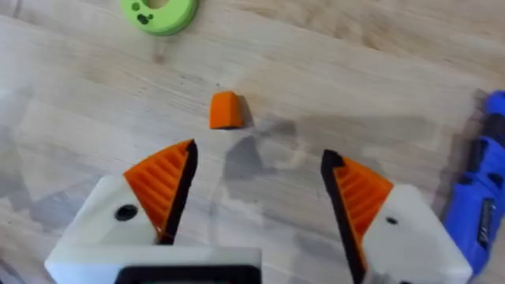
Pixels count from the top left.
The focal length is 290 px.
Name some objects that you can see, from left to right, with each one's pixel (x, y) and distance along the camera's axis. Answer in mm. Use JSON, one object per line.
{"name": "green plastic ring", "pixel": [170, 19], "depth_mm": 332}
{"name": "orange block", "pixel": [225, 111], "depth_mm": 287}
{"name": "blue tool", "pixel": [476, 207], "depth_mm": 286}

